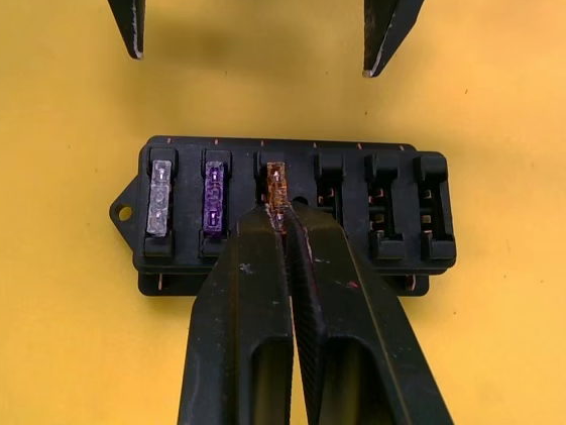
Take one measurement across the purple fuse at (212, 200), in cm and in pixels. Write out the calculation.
True size ≈ 2.0 cm
Endpoints: (212, 235), (214, 162)
Size in pixels = √((214 - 212)² + (235 - 162)²) = 73 px
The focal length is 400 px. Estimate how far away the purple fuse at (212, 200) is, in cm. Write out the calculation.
Depth = focal length · true size / size in pixels = 400 · 2.0 / 73 = 11.0 cm
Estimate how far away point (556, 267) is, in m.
0.135
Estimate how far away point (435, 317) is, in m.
0.128
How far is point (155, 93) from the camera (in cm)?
13.8
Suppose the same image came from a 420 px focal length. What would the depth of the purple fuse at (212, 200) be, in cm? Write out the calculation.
Depth = focal length · true size / size in pixels = 420 · 2.0 / 73 = 11.5 cm
